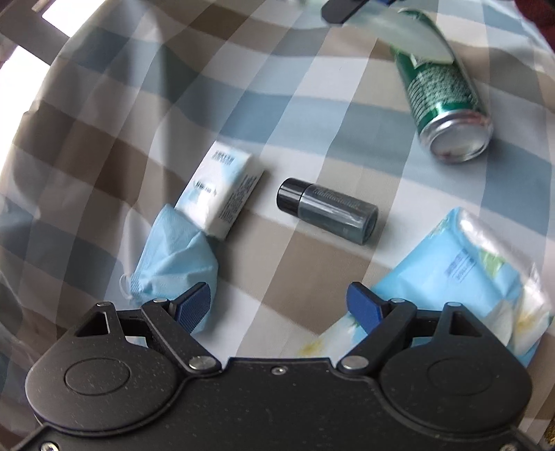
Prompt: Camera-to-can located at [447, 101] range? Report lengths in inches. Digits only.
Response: 4.5

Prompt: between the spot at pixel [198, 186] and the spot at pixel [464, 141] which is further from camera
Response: spot at pixel [198, 186]

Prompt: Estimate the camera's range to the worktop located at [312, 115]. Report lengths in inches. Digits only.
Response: 8.5

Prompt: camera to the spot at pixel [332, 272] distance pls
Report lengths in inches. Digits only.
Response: 6.8

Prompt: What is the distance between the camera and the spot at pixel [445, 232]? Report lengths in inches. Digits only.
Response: 4.5

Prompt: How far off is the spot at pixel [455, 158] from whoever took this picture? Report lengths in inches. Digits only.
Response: 5.7

